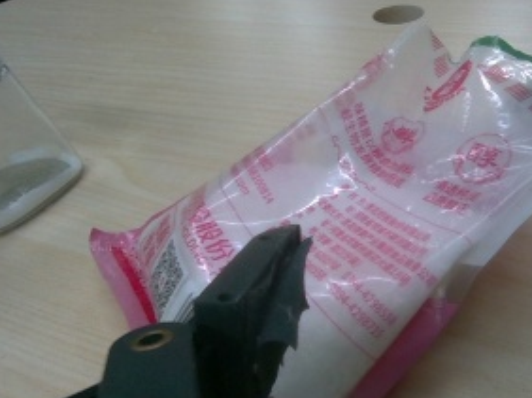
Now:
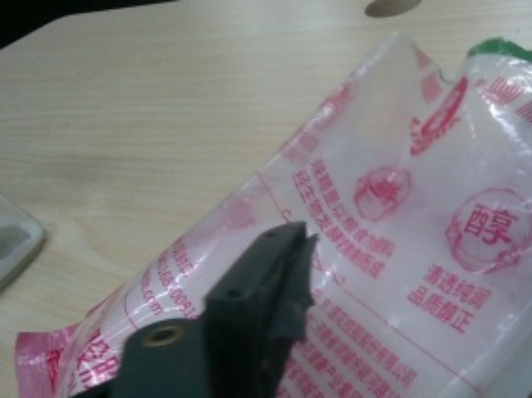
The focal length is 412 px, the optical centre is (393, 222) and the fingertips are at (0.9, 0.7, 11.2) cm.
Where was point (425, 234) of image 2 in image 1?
[435, 162]
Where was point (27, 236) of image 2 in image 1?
[68, 166]
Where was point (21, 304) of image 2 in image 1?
[68, 219]
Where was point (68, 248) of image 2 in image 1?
[107, 179]
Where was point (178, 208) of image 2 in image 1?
[208, 155]
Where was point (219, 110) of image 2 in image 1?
[239, 82]
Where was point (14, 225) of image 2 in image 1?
[53, 156]
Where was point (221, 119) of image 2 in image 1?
[242, 89]
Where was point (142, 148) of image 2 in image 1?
[169, 105]
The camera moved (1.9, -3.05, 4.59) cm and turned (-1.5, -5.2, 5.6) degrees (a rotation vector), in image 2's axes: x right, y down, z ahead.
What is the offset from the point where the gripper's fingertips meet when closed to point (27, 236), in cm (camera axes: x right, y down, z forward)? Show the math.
In image 1: (68, 166)
Lens distortion: small
Without the rotation = (68, 166) rotated by (1.5, 5.2, -5.6) degrees = (120, 187)
Parallax in x = 120 - 27 = 93 px
Pixels from centre = 120 - 393 = -273 px
Depth = (focal length * move right - pixels from centre * move ahead) / parallax = (412 * 1.9 - (-273) * 4.59) / 93 = (782.8 - (-1253.07)) / 93 = 2035.87 / 93 = 21.9 cm
Right of the camera: about -19.7 cm
Down from the camera: about 0.8 cm
Offset = (right, down, depth) - fingertips = (-19.7, 0.8, 21.9) - (0.9, 0.7, 11.2) = (-20.6, 0.1, 10.7) cm
Between the fingers? no
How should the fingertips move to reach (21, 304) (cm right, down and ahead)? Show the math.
In image 1: (68, 219)
Lens distortion: small
Without the rotation = (68, 219) rotated by (1.5, 5.2, -5.6) degrees = (125, 237)
Parallax in x = 125 - 21 = 104 px
Pixels from centre = 125 - 393 = -268 px
Depth = (focal length * move right - pixels from centre * move ahead) / parallax = (412 * 1.9 - (-268) * 4.59) / 104 = (782.8 - (-1230.12)) / 104 = 2012.92 / 104 = 19.4 cm
Right of the camera: about -17.7 cm
Down from the camera: about 3.9 cm
Offset = (right, down, depth) - fingertips = (-17.7, 3.9, 19.4) - (0.9, 0.7, 11.2) = (-18.6, 3.2, 8.2) cm
Between the fingers? no
